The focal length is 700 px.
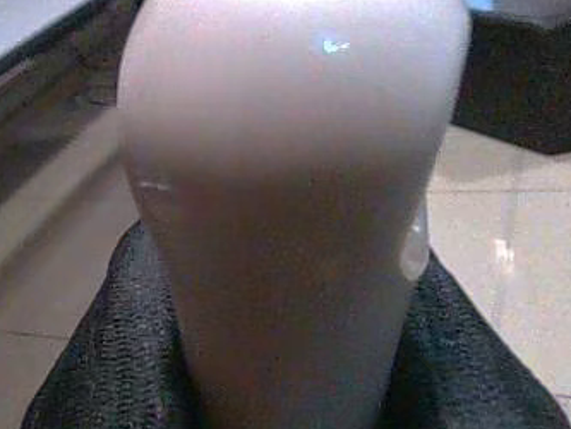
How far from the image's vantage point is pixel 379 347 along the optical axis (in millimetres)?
59

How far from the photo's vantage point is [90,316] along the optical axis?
69 millimetres

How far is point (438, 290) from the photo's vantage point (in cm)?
7.1

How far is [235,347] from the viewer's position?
2.21 inches

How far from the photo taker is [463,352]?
66 millimetres

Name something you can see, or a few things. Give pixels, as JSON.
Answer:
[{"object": "broom handle", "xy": [290, 174]}]

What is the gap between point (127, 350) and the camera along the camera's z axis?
0.061 metres

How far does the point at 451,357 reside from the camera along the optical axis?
0.065 metres

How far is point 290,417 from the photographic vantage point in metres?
0.060

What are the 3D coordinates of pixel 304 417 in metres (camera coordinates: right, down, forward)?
(0.001, 0.017, 0.060)
